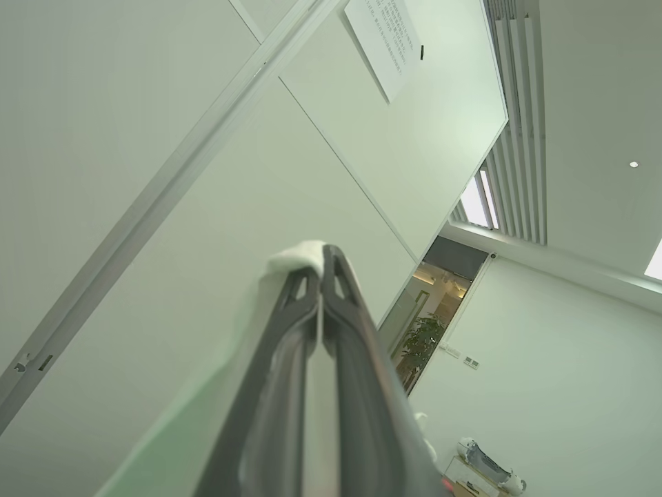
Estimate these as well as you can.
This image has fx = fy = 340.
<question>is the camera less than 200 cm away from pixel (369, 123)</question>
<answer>Yes.</answer>
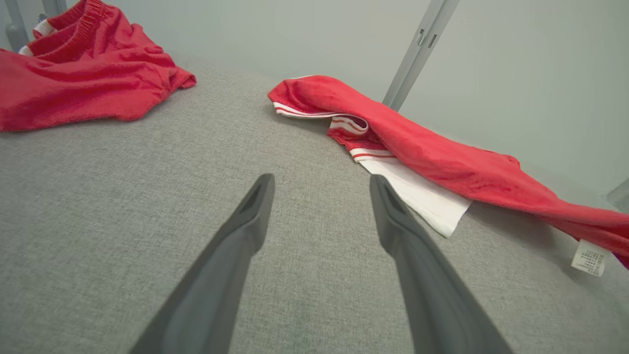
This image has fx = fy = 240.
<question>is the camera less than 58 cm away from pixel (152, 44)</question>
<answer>Yes.</answer>
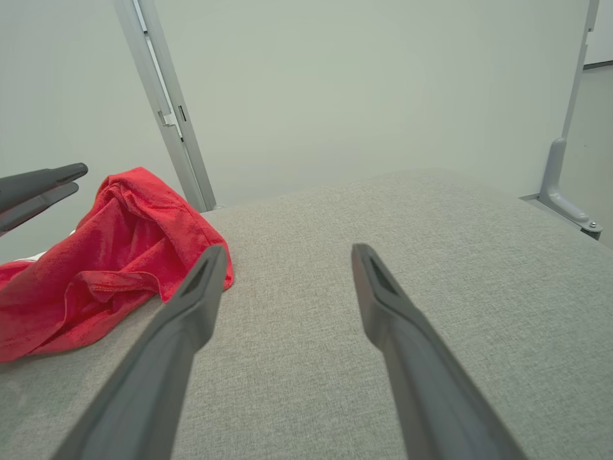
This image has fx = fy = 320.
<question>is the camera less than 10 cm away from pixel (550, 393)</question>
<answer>No.</answer>
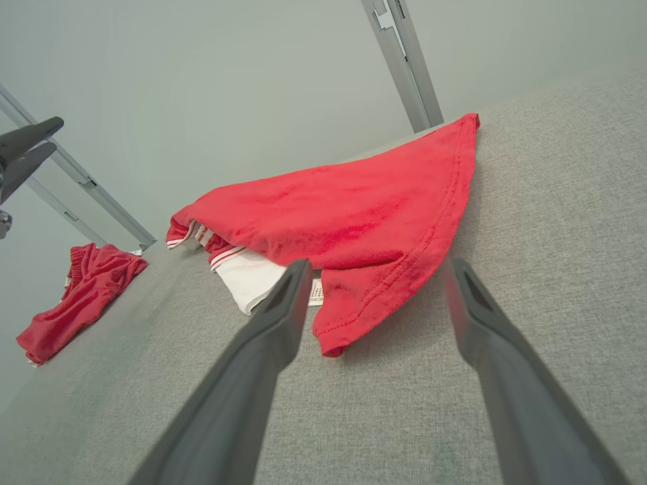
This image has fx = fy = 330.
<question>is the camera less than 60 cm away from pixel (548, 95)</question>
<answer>Yes.</answer>
